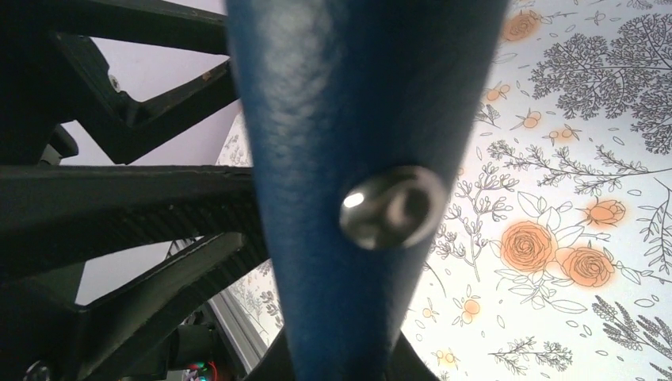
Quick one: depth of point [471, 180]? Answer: 12.2 inches
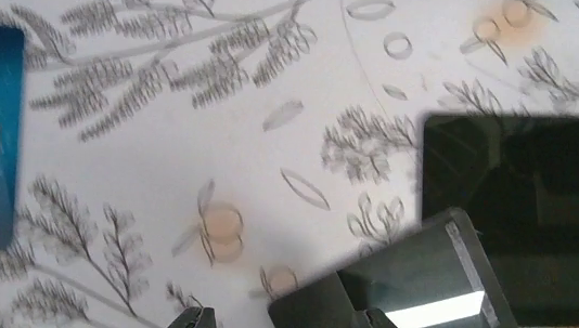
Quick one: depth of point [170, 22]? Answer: 4.4 inches
